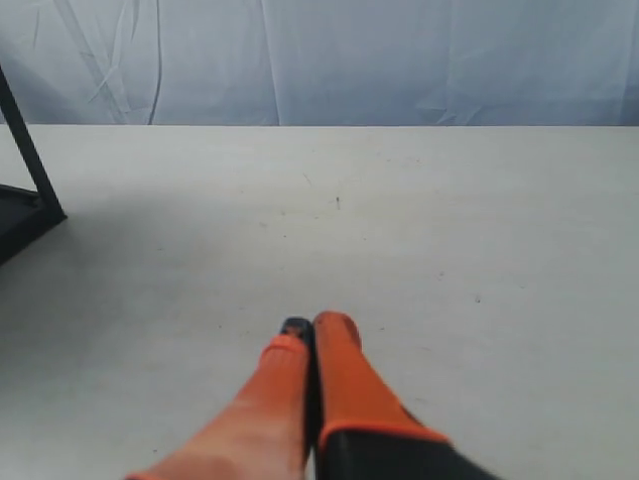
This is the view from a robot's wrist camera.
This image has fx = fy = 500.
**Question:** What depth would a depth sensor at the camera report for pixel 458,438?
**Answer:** ~30 cm

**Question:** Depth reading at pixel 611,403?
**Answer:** ~31 cm

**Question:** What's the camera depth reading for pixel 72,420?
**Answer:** ~32 cm

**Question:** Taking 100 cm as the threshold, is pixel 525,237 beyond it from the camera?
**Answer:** no

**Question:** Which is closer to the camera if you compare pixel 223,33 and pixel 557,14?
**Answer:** pixel 557,14

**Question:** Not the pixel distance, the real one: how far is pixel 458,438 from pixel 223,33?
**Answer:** ~60 cm

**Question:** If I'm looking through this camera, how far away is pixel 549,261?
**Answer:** ~42 cm

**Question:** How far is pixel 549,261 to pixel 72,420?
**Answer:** ~37 cm

